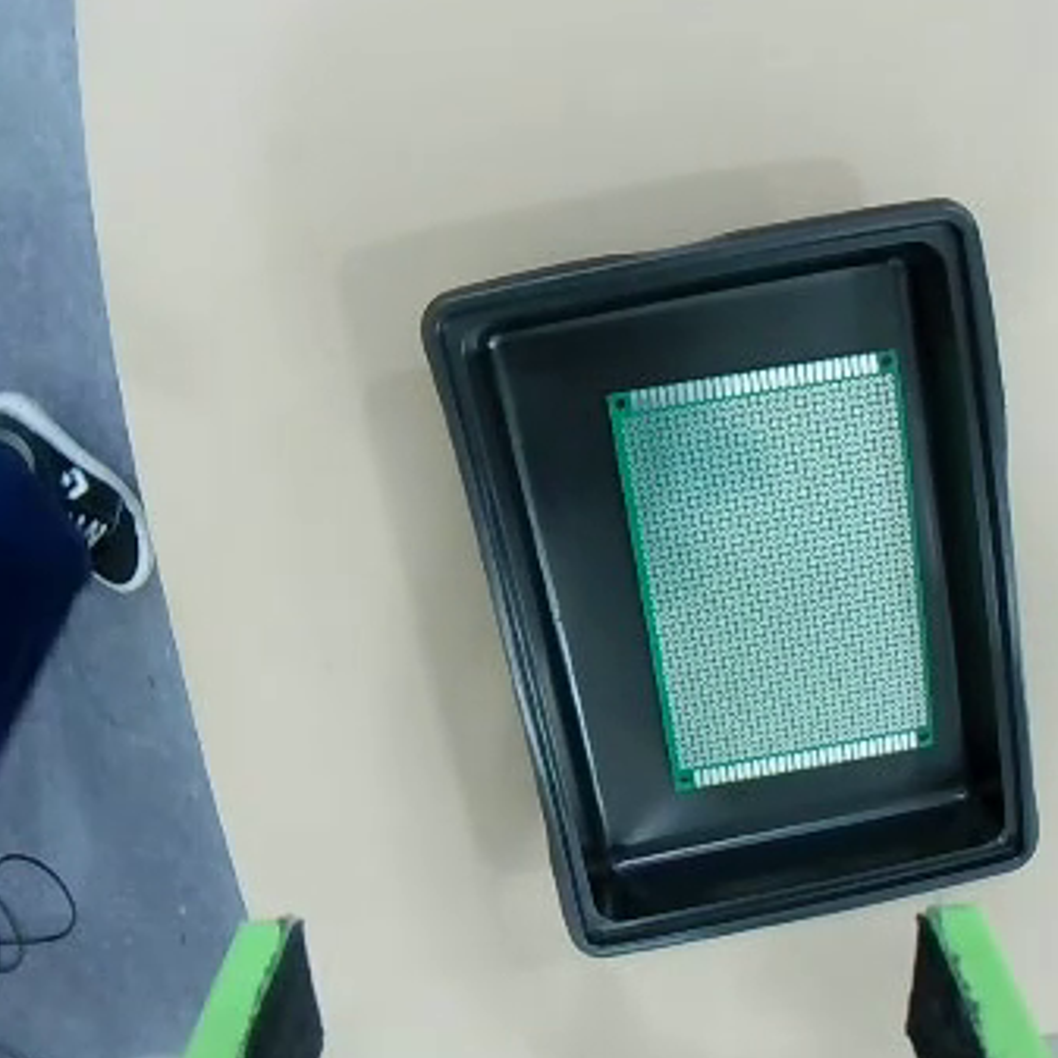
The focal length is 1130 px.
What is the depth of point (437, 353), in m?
0.263
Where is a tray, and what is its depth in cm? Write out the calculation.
Position in the image: (522, 610)
Endpoints: (501, 627), (1010, 530)
Size in the image = sqrt((1010 - 501)^2 + (627 - 530)^2) = 518 px
Physical size: about 13.4 cm
Depth = focal length * physical size / size in the image = 1130 * 13.4 / 518 = 29.2 cm
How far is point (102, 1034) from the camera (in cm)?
139.6
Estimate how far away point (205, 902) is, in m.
1.326
